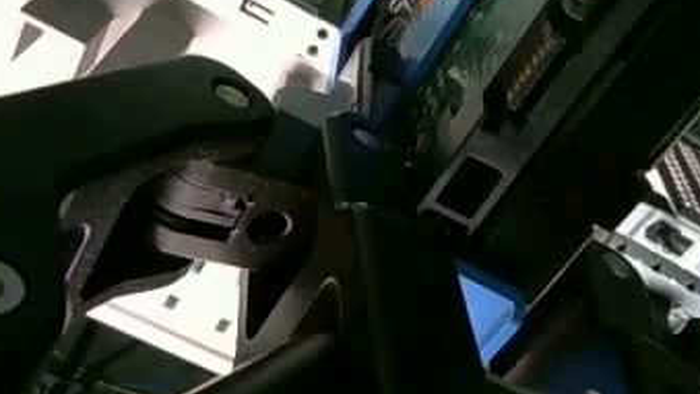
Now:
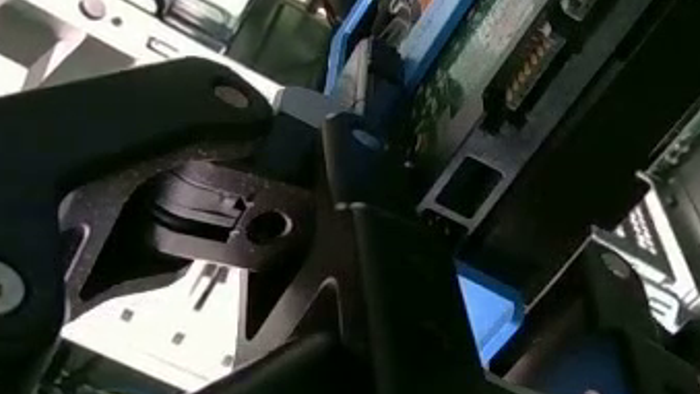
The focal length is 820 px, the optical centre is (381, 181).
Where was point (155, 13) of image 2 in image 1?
out of view
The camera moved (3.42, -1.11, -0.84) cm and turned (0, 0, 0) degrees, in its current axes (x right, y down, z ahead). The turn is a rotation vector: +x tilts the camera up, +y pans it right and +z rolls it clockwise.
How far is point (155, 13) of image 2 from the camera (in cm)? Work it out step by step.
In image 1: out of view, so can't triangulate
Depth by eye ~ 27.9 cm
